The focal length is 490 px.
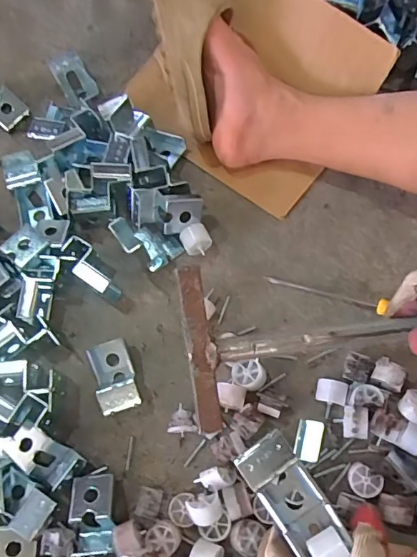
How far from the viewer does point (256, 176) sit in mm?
665

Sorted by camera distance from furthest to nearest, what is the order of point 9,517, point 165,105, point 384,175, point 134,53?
1. point 134,53
2. point 165,105
3. point 384,175
4. point 9,517

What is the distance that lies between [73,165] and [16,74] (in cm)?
22.5

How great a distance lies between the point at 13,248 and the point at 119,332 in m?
0.169

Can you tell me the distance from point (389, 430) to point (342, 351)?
0.104 m

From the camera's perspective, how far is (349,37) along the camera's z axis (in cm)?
62.9

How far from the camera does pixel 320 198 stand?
0.645 metres

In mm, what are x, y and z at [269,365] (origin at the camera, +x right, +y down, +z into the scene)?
(71, 101, 555)

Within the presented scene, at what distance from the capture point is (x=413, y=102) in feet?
1.847

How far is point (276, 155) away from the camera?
63.8cm

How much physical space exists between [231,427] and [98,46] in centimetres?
60.3

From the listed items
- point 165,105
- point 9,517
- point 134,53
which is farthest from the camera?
point 134,53

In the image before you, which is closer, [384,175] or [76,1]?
[384,175]

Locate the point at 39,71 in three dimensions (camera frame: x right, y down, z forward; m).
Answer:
(-0.255, -0.310, 0.786)

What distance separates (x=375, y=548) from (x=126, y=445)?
31.0cm

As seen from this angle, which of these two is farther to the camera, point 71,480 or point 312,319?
point 312,319

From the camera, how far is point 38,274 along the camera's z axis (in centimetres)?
61.5

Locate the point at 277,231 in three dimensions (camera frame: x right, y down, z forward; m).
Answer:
(0.089, -0.059, 0.635)

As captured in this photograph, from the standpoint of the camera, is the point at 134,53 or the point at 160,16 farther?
the point at 134,53

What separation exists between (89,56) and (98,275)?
0.377 metres

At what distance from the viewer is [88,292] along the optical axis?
0.626 m

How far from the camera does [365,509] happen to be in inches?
14.38

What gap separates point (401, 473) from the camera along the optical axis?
1.649 feet
